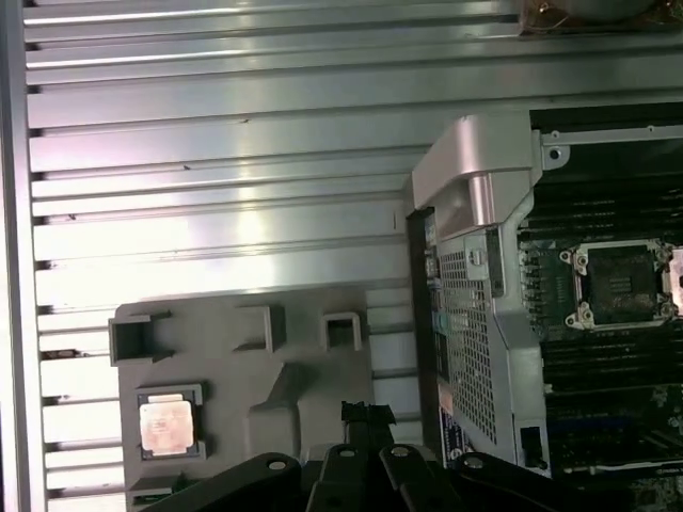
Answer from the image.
real distance the spot at (x=272, y=202) to the spot at (x=20, y=81) (mm) = 252
the spot at (x=15, y=54) depth (mm) = 377
spatial distance the spot at (x=60, y=318) to the spot at (x=15, y=54) (mm) = 241
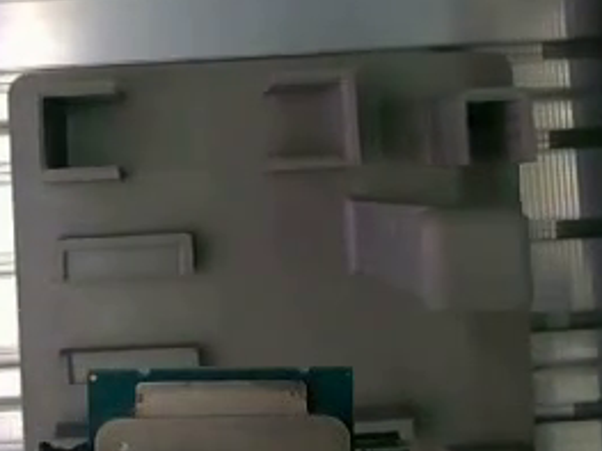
real distance the spot at (x=429, y=85) to the spot at (x=527, y=442) (mm) = 159
the spot at (x=527, y=442) depth (mm) = 414
spatial distance the spot at (x=479, y=8) to the spot at (x=289, y=42) (mm) = 86
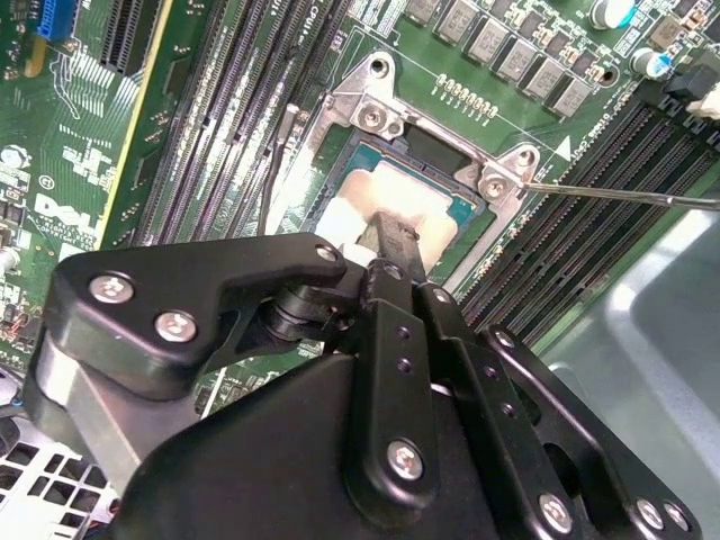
real distance the spot at (x=585, y=314) to the spot at (x=89, y=381) (mm) = 177
the spot at (x=609, y=208) depth (mm) = 157
spatial distance the spot at (x=573, y=119) to the spot at (x=609, y=208) (mm) = 36
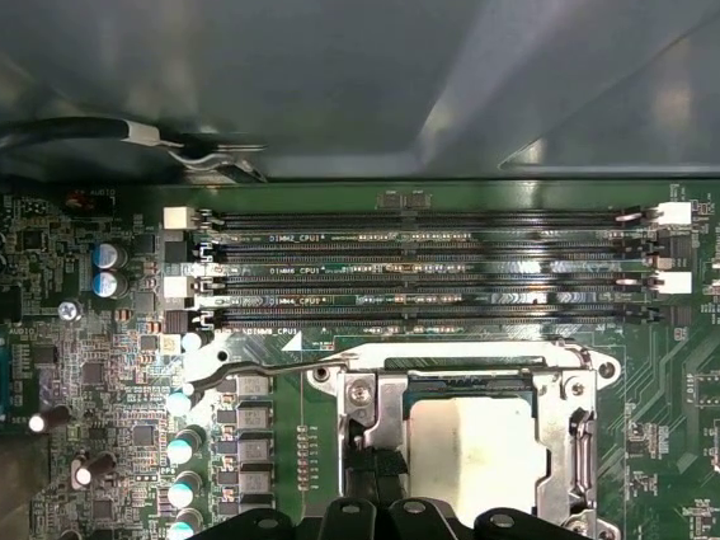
real distance the spot at (x=572, y=507) to the spot at (x=293, y=493) (mm) = 92
the spot at (x=262, y=45) depth (mm) = 85
spatial distance the spot at (x=249, y=149) to the spot at (x=602, y=94) (mm) = 94
